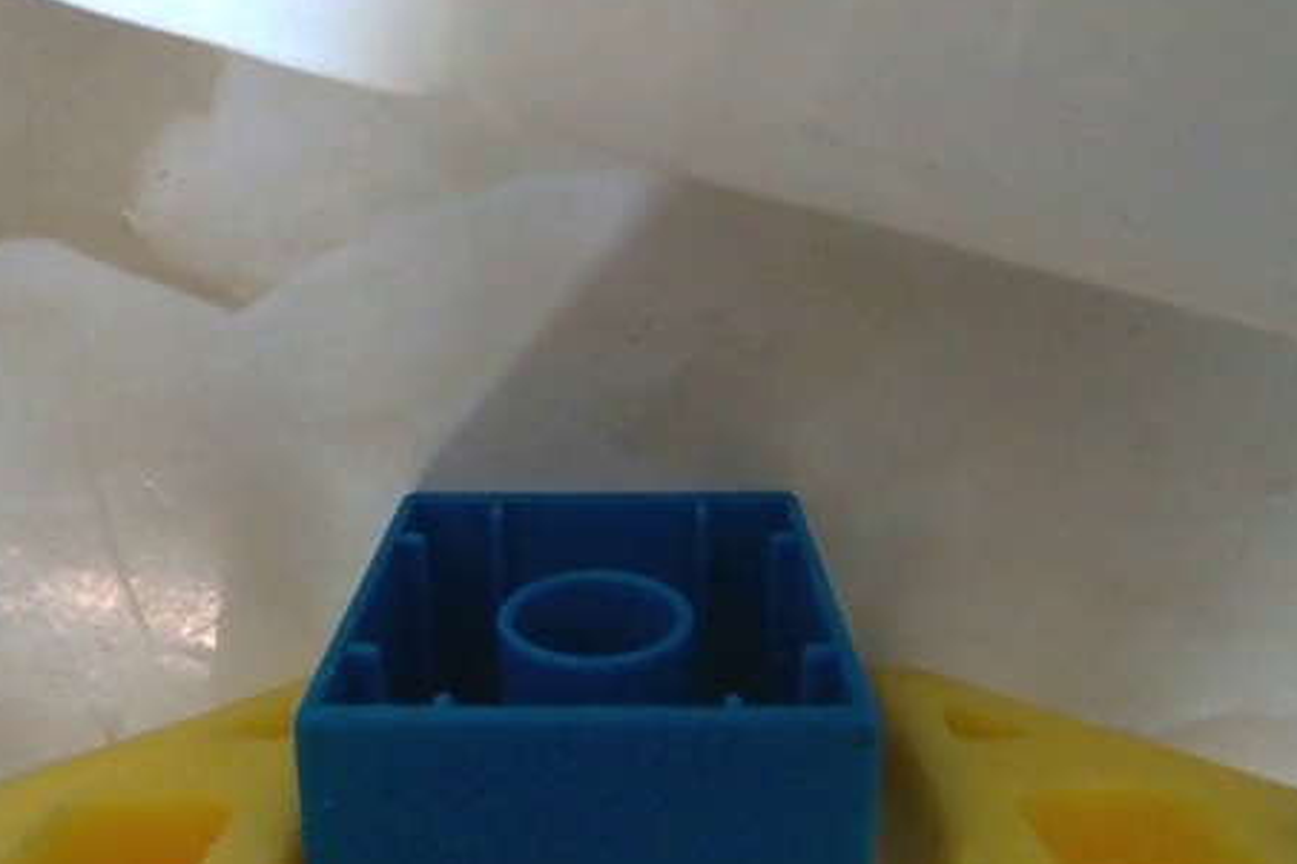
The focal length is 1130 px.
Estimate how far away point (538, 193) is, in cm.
8.6
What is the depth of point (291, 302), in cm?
8.7
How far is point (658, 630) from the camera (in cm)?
8.1
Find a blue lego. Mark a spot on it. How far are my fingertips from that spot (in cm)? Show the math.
Where the fingertips would meet: pixel (630, 723), depth ≈ 9.3 cm
Blue lego: pixel (586, 716), depth ≈ 6.4 cm
Forward = object depth - fingertip depth = 6.4 - 9.3 = -2.9 cm
Right of the fingertips ≈ -0.3 cm
Down from the fingertips ≈ -1.2 cm
Straight-line distance = √(forward² + right² + down²) = √((-2.9)² + (-0.3)² + (-1.2)²) = 3.2 cm
